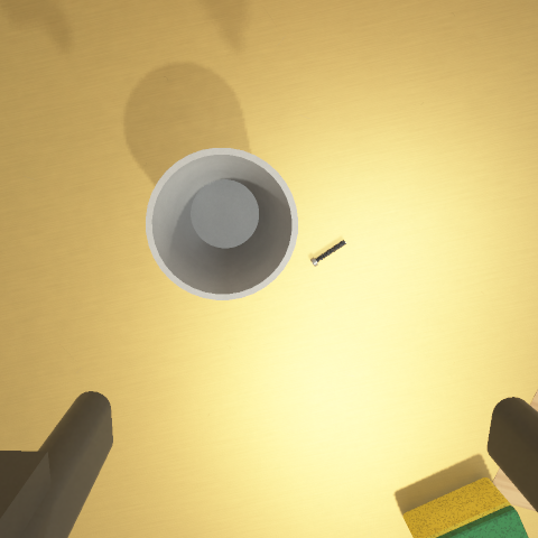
Q1. Work out how far the gripper fingertips are from the cup.
A1. 19.7 cm

Q2. Point 483,99 or the bolt — which is the hand nearer to?
A2. the bolt

Q3. Side of point 152,99 with respect to the end effector: left or right?
A3. left

Q4. Tell me how much farther the gripper must advance to line up with point 119,377.
A4. 19.2 cm

Q5. how far forward along the approach axis is point 152,99 relative to the finger tips
A5. 19.9 cm

Q6. Please say whether point 119,377 lies to the right of the robot's hand.
A6. no

